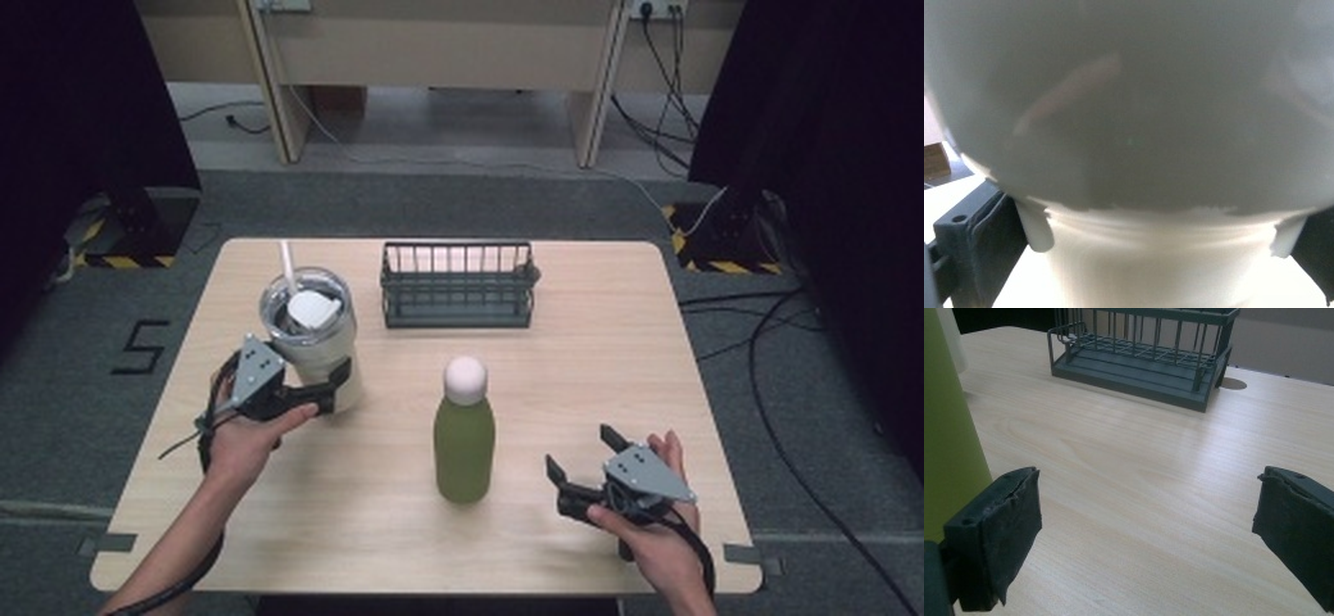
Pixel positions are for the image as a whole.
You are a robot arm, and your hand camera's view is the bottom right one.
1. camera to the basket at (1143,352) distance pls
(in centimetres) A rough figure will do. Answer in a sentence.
The basket at (1143,352) appears at a camera distance of 39 cm.
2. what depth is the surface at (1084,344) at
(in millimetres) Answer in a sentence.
The distance between the lens and the surface at (1084,344) is 414 mm.
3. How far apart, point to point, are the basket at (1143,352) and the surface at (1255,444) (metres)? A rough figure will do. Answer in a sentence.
The basket at (1143,352) and the surface at (1255,444) are 0.20 m apart.
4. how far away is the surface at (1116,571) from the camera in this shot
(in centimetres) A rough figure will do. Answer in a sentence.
The estimated depth of the surface at (1116,571) from the camera is 16 cm.
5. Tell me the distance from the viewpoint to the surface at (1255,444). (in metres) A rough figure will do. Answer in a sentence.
Along the camera's viewing axis, the surface at (1255,444) is 0.28 m out.
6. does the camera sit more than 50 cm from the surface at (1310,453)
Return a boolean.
False
